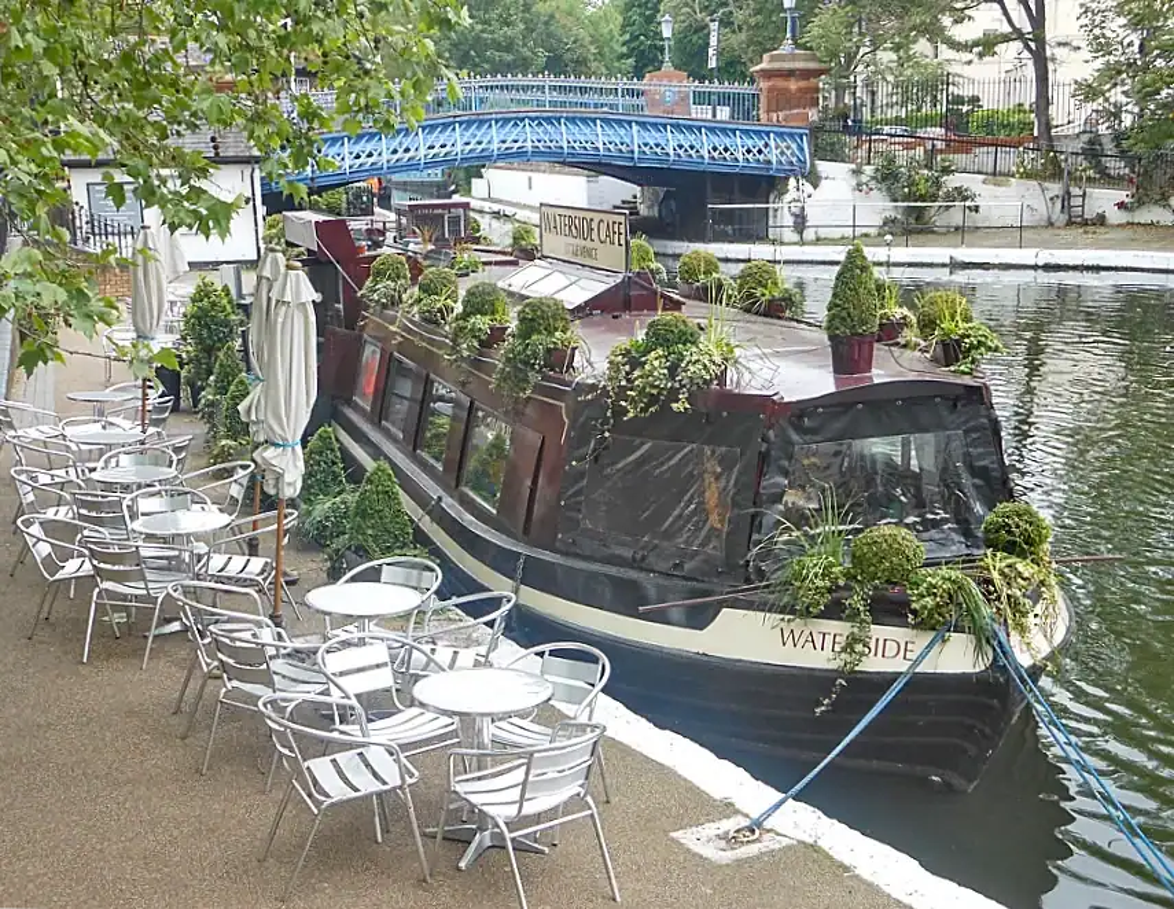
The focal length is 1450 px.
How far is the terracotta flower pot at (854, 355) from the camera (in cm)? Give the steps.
Endpoints: (831, 355), (874, 355)
True span ~ 29.7 cm
Span in the image = 874 - 831 = 43 px
Distance from the camera = focal length * true span / span in the image = 1450 * 29.7 / 43 = 1001.5 cm
